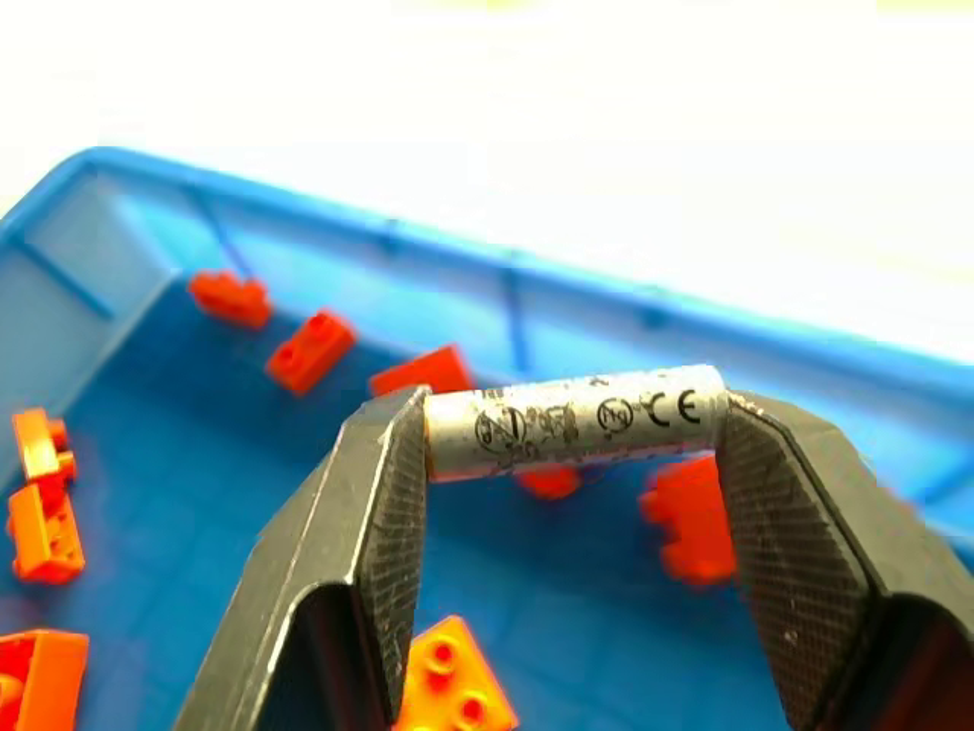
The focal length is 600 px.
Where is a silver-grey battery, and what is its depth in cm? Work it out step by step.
Location: (620, 418)
Opposite edges: (571, 380), (581, 463)
Size in pixels = √((581 − 571)² + (463 − 380)²) = 84 px
Physical size ≈ 1.4 cm
Distance = focal length × physical size ÷ size in pixels = 600 × 1.4 ÷ 84 = 10.0 cm
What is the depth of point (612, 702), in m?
0.155
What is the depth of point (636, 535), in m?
0.174
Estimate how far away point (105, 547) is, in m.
0.204
